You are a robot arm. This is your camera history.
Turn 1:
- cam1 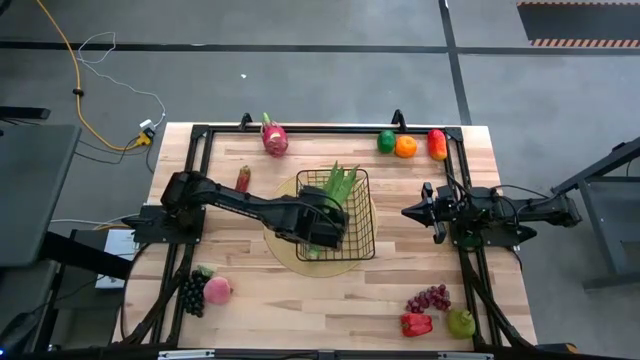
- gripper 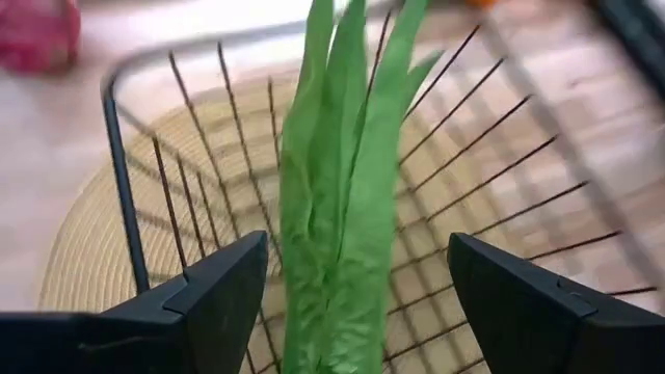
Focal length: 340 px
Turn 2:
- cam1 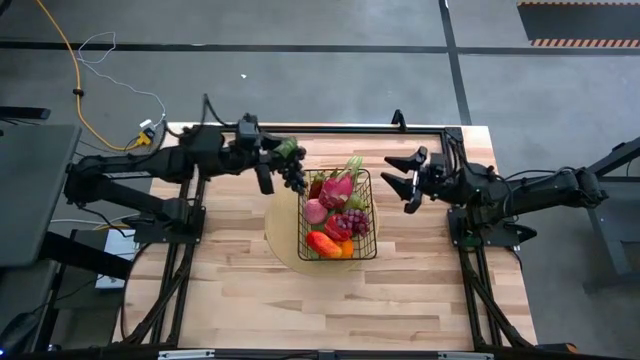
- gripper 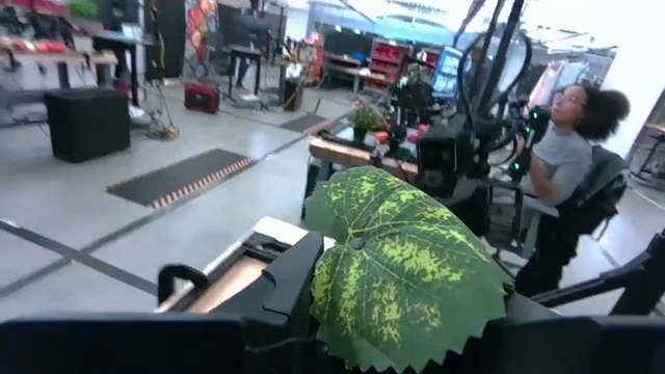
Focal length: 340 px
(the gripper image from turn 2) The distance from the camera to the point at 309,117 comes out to 558.9 centimeters.
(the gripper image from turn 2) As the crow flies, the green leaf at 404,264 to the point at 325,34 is 559.5 centimeters.
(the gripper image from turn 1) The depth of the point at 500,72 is 39.9 centimeters.
